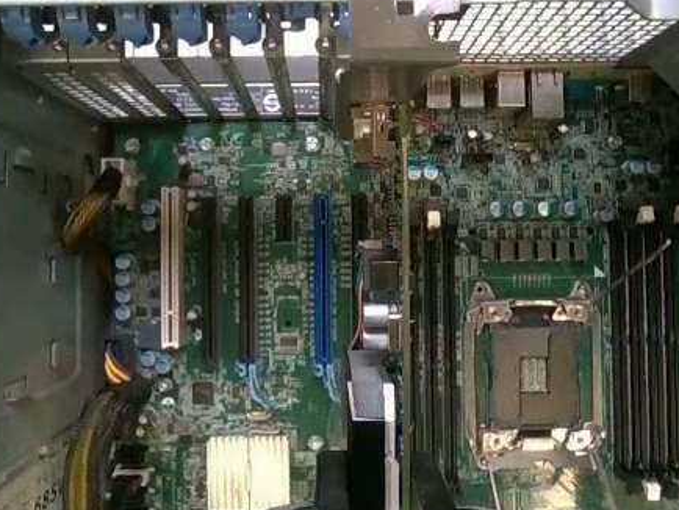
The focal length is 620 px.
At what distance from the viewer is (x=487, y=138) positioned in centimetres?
33.3

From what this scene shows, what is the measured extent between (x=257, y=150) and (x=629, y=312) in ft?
0.742

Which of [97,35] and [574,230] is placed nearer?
[97,35]

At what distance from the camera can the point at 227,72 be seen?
253 mm

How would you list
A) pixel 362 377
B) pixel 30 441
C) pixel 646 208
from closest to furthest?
pixel 362 377 → pixel 30 441 → pixel 646 208

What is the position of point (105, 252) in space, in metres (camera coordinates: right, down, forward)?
(-0.127, -0.001, 0.332)

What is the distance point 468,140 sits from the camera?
342mm

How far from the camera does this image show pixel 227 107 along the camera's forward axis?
0.312 metres

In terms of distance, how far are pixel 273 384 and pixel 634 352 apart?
0.199m

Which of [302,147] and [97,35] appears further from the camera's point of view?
[302,147]

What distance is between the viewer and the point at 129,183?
320 millimetres

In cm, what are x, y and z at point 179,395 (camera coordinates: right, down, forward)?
(-8.8, 7.6, 33.8)

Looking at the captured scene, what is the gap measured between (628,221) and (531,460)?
13.9 cm

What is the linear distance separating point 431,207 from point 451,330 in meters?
0.068

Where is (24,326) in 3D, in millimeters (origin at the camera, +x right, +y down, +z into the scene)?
(-131, 30, 253)

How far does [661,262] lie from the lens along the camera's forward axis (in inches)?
13.58

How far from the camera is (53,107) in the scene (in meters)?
0.279

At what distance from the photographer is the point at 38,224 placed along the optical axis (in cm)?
26.6

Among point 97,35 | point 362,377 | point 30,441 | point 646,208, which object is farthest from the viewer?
point 646,208

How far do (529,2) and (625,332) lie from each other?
0.210 metres

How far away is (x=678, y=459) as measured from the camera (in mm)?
343

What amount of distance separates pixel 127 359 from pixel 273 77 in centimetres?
17.3
